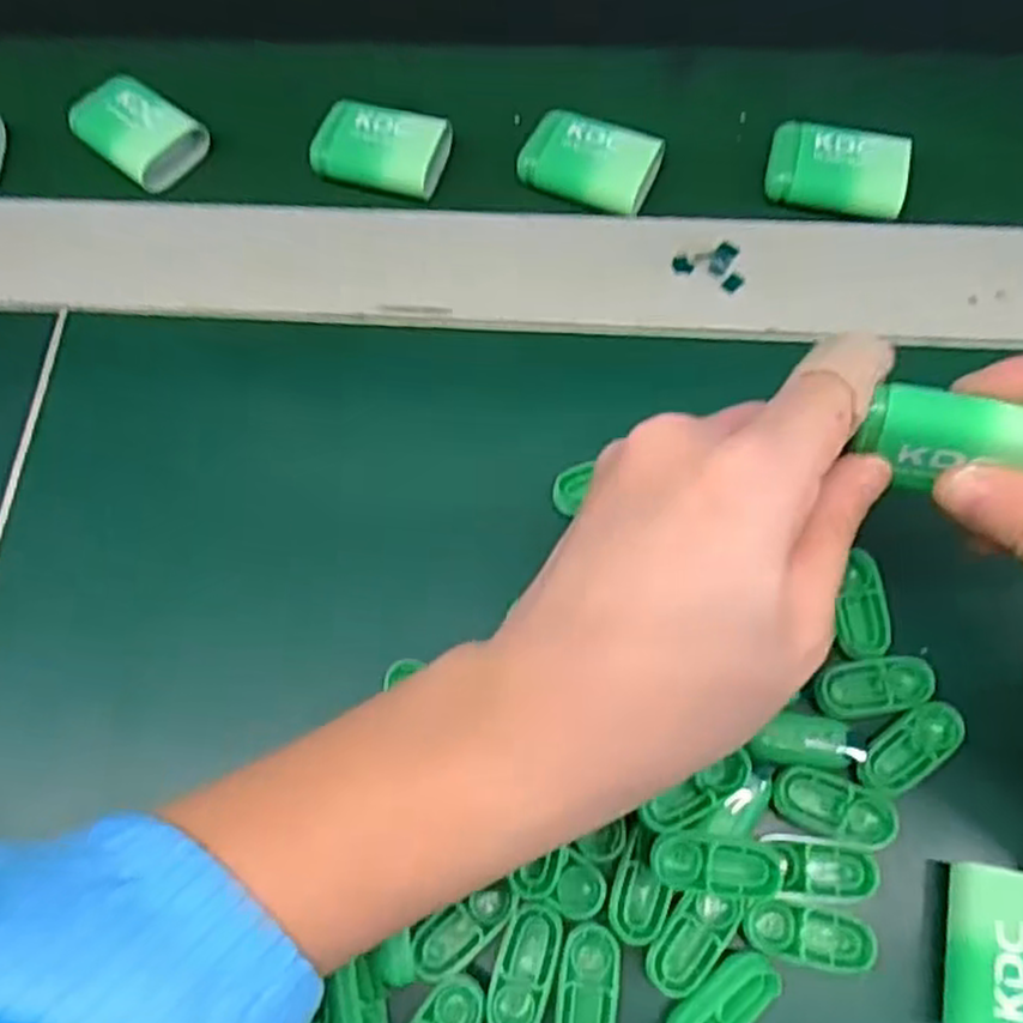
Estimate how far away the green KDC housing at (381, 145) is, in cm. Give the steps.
Opposite edges: (313, 136), (446, 165)
True size ≈ 5.4 cm
Size in pixels = √((446 − 313)² + (165 − 136)²) = 136 px
Focal length ≈ 880 px
Depth = focal length × true size ÷ size in pixels = 880 × 5.4 ÷ 136 = 34.9 cm
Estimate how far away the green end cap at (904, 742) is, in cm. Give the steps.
Opposite edges: (862, 785), (956, 709)
True size ≈ 3.5 cm
Size in pixels = √((956 − 862)² + (785 − 709)²) = 121 px
Depth = focal length × true size ÷ size in pixels = 880 × 3.5 ÷ 121 = 25.5 cm
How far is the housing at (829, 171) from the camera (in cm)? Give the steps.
Opposite edges: (767, 161), (908, 183)
True size ≈ 5.5 cm
Size in pixels = √((908 − 767)² + (183 − 161)²) = 143 px
Depth = focal length × true size ÷ size in pixels = 880 × 5.5 ÷ 143 = 33.8 cm
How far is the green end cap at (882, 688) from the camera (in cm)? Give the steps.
Opposite edges: (814, 697), (936, 678)
True size ≈ 3.7 cm
Size in pixels = √((936 − 814)² + (697 − 678)²) = 123 px
Depth = focal length × true size ÷ size in pixels = 880 × 3.7 ÷ 123 = 26.5 cm
